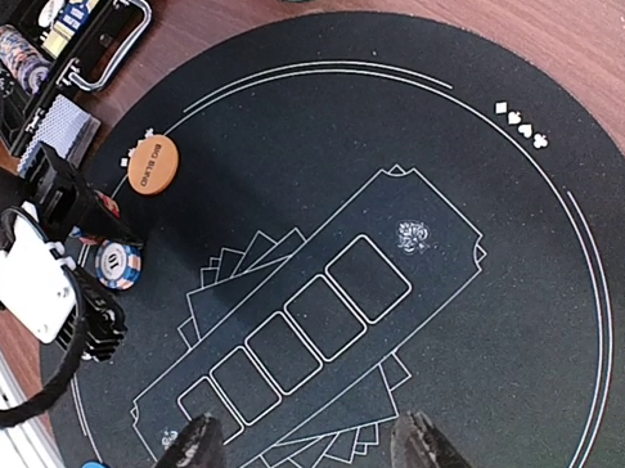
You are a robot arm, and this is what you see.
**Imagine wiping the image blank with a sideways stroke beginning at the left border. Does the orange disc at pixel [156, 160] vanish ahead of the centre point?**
yes

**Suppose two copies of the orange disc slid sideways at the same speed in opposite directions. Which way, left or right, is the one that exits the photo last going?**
right

